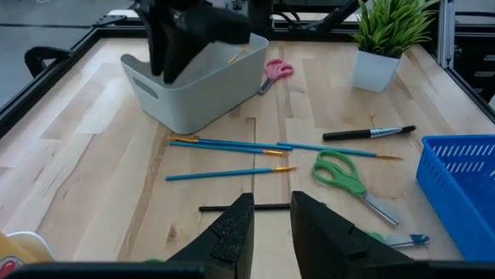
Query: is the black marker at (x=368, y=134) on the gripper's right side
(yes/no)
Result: Yes
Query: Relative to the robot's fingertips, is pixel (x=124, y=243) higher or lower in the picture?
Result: Lower
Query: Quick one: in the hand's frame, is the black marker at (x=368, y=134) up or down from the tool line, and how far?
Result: 4.8 cm down
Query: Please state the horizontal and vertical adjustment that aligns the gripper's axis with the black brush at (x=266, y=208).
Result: 1.0 cm right; 10.4 cm down
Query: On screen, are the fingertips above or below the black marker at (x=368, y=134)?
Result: Below
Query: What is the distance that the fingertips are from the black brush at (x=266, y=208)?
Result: 20.0 cm
